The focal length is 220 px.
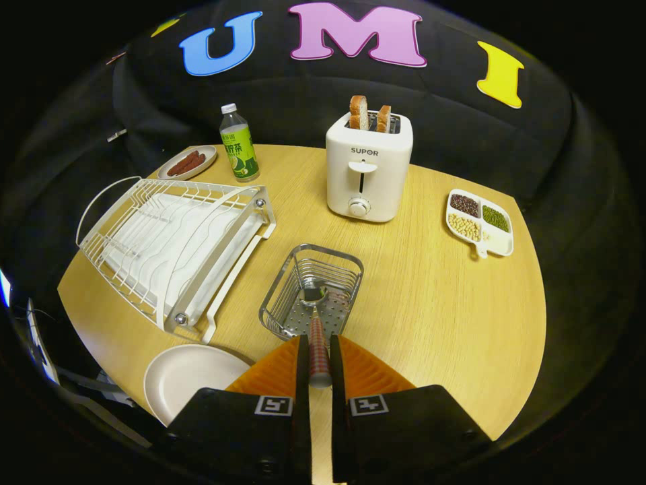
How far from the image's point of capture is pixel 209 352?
0.209 meters

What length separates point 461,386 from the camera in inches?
6.70

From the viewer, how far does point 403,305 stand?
0.848 feet

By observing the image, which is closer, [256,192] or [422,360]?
[422,360]

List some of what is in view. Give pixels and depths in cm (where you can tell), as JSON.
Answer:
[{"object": "white toaster", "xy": [367, 172], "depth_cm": 25.9}, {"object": "green-labelled bottle", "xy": [238, 145], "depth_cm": 37.7}, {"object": "white dish rack", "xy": [175, 246]}, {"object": "pale round plate", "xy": [185, 380], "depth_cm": 18.7}, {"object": "wire basket", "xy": [289, 296]}]

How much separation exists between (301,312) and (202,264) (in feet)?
0.433

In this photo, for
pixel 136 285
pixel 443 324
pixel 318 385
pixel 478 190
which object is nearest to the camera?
pixel 318 385

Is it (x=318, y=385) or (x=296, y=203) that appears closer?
(x=318, y=385)

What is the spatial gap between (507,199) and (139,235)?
0.888m

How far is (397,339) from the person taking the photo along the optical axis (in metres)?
0.228

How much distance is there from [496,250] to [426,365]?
0.828ft

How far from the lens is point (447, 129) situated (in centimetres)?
45.7

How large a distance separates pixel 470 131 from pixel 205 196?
701 millimetres

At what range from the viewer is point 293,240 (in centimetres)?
33.8

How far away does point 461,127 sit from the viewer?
17.09 inches

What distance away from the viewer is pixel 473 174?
53.9 centimetres

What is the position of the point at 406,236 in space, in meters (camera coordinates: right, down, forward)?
(0.134, -0.013, 0.336)

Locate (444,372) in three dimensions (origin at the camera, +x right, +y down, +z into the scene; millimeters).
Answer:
(147, 177, 189)
